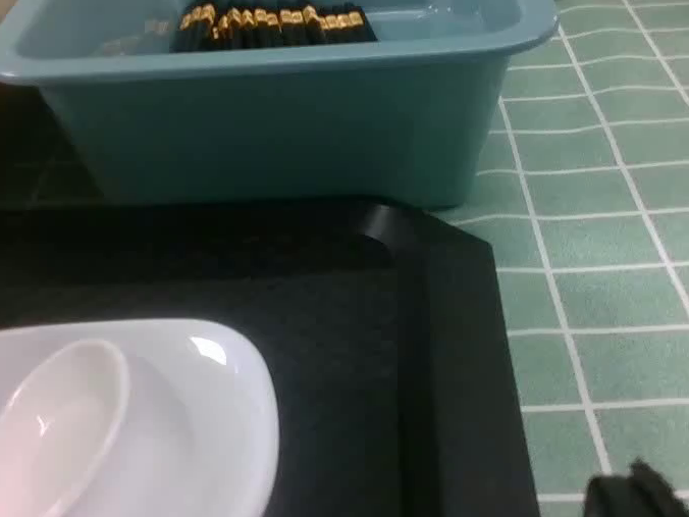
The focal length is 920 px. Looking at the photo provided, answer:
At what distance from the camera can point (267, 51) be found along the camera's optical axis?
0.366 metres

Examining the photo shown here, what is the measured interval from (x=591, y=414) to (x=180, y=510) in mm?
142

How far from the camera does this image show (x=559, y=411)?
0.316m

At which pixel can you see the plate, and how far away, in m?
(187,487), 0.271 m

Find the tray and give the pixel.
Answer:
(451, 376)

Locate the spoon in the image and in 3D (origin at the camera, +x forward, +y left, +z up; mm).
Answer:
(34, 446), at (292, 97, -59)

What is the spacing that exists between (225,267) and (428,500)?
162mm

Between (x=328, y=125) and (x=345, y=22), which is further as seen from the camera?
(x=345, y=22)

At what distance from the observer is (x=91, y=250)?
40.9 centimetres

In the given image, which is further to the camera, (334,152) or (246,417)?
(334,152)

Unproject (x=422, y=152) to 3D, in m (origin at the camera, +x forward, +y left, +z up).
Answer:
(0.406, -0.034, 0.046)

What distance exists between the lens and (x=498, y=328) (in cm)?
30.7

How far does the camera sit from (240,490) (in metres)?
0.261

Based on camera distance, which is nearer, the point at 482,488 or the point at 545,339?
the point at 482,488

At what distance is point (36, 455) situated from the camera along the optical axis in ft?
0.949

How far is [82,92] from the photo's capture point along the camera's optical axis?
371 millimetres

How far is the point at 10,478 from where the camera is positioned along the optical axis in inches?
11.04

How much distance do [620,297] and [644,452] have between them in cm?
8.4

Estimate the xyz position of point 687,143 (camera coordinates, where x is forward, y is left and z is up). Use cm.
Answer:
(46.1, -17.1, 5.7)

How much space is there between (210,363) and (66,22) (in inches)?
8.30
